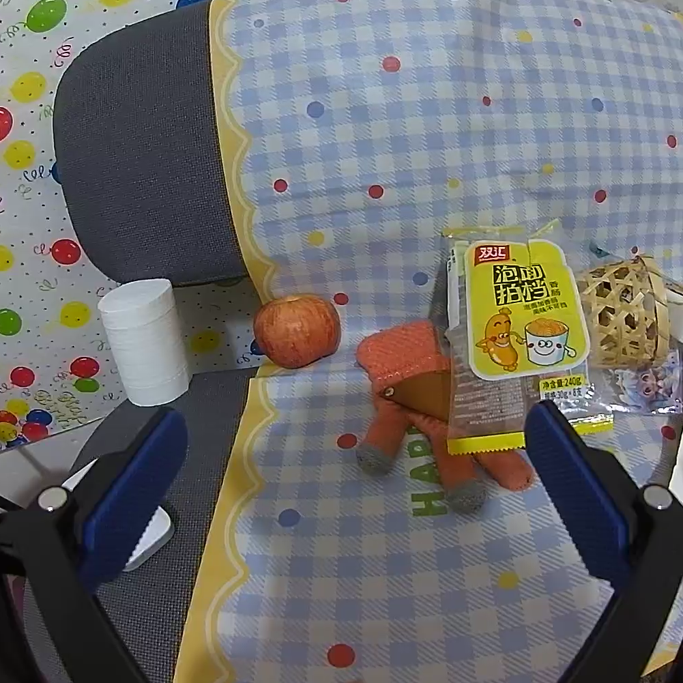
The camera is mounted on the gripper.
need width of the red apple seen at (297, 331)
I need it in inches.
3.1
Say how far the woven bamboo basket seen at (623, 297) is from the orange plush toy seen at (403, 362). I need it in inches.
7.4
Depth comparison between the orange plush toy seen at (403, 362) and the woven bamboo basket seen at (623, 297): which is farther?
orange plush toy
